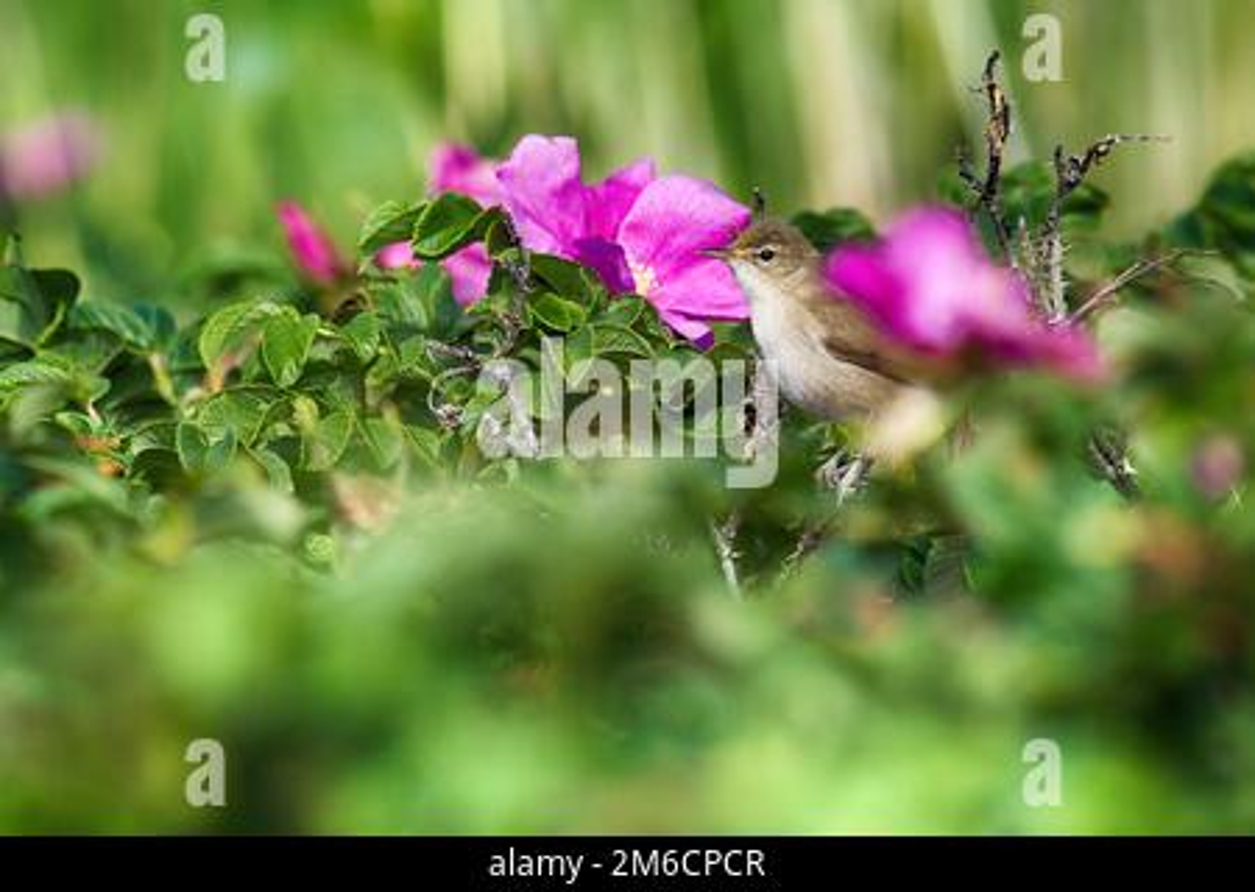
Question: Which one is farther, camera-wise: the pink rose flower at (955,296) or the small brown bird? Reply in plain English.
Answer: I think the small brown bird.

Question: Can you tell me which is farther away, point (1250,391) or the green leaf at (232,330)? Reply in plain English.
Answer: The green leaf at (232,330) is the more distant one.

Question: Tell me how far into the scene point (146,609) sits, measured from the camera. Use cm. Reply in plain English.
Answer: I'd estimate 89.0 cm.

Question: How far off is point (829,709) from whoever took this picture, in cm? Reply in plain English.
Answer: Depth: 89.8 cm.

